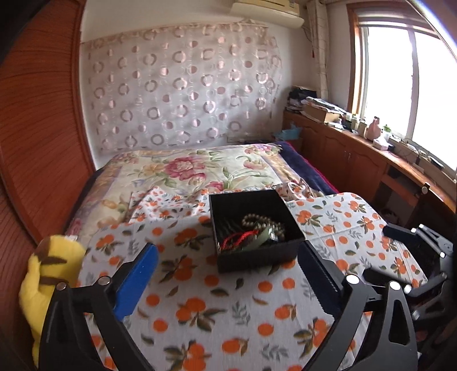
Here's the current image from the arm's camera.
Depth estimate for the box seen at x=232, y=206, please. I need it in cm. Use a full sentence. From the lens, the box seen at x=232, y=206 is about 32cm away.
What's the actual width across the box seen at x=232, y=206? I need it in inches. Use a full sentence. From the image, the width of the box seen at x=232, y=206 is estimated at 6in.
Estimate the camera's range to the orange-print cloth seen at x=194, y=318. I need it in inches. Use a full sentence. Relative to the camera, the orange-print cloth seen at x=194, y=318 sits at a depth of 7in.
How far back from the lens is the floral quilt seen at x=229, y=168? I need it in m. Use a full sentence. From where the picture was taken, the floral quilt seen at x=229, y=168 is about 1.10m away.
